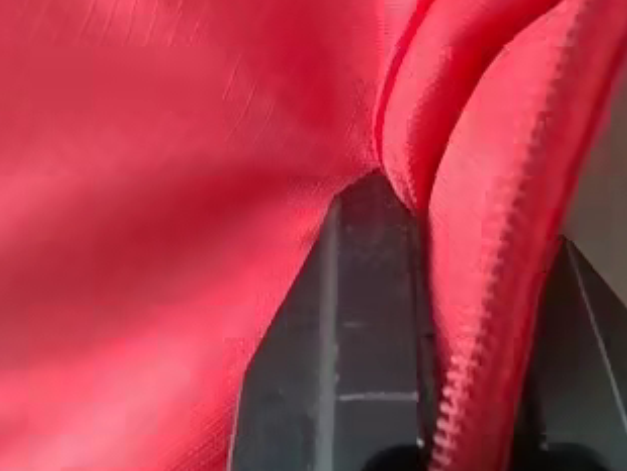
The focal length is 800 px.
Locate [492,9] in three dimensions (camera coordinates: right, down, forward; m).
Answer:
(0.017, -0.022, 0.073)

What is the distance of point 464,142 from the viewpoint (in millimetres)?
72

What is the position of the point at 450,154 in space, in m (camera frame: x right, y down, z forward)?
(0.013, -0.008, 0.074)

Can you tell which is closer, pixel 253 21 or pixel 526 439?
pixel 526 439

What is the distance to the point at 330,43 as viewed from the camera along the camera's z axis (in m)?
0.10

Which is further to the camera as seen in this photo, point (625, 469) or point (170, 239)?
point (170, 239)

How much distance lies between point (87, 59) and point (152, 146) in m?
0.01

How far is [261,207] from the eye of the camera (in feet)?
0.34

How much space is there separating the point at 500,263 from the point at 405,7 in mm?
34

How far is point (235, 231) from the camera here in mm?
104

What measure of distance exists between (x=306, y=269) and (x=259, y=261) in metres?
0.03

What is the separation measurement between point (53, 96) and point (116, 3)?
0.050 feet

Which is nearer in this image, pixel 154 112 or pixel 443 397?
pixel 443 397

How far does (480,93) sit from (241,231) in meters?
0.04

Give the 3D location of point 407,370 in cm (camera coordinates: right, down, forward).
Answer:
(0.7, 1.0, 6.2)

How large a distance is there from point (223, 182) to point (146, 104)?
0.01m

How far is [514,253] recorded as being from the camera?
0.209ft

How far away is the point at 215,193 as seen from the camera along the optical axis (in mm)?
102

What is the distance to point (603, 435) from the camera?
0.06m

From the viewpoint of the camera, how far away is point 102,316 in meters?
0.11

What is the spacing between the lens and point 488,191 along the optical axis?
0.07m
